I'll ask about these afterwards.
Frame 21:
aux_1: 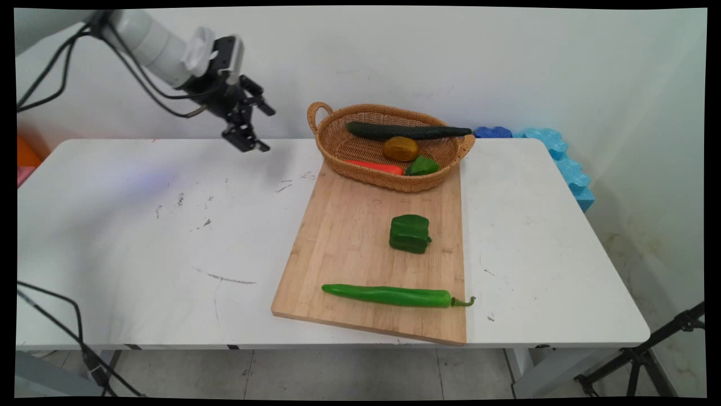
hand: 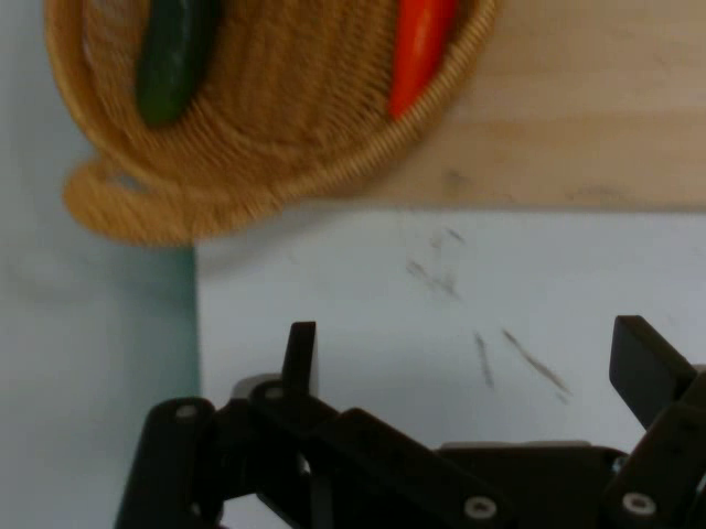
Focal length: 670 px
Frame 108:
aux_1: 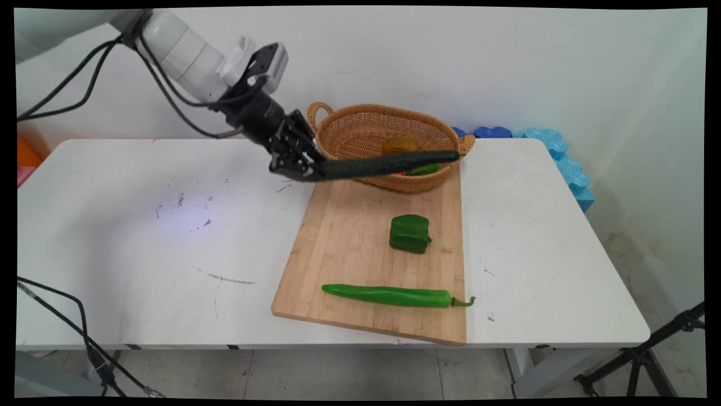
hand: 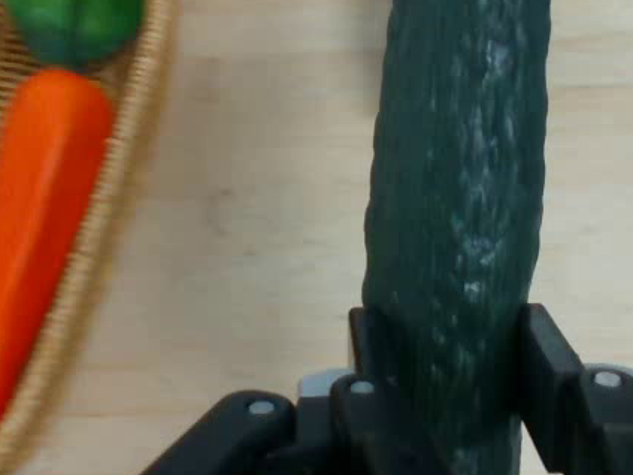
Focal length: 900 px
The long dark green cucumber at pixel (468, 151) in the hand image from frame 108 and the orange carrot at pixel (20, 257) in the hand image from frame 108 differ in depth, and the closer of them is the long dark green cucumber.
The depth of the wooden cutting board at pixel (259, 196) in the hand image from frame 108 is 39.3 cm.
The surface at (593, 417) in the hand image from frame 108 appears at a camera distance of 13.5 cm.
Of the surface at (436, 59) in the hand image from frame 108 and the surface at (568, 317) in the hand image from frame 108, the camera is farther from the surface at (568, 317) in the hand image from frame 108.
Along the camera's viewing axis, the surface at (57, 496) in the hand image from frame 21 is 45.9 cm out.
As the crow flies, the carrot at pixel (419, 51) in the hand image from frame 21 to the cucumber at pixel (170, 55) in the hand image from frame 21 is 14.6 cm.
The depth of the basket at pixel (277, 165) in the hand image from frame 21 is 39.1 cm.
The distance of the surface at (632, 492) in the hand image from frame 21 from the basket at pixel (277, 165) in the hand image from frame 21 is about 32.0 cm.
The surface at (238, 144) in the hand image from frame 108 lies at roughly 40.2 cm from the camera.
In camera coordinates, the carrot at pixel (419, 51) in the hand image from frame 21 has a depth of 34.0 cm.
